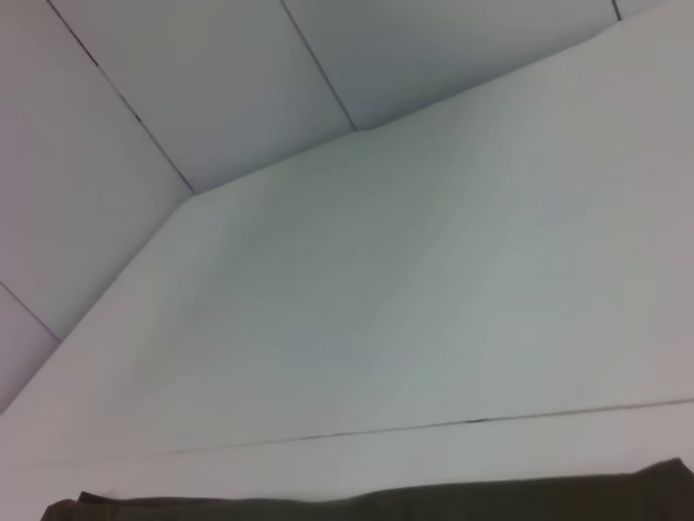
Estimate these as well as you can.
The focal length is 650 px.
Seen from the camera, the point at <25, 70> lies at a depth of 101 cm.
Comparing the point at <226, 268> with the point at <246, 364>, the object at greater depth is the point at <226, 268>.
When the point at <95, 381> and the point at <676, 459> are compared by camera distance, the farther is the point at <95, 381>.
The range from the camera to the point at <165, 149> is 118 cm.
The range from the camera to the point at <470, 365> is 47 cm.
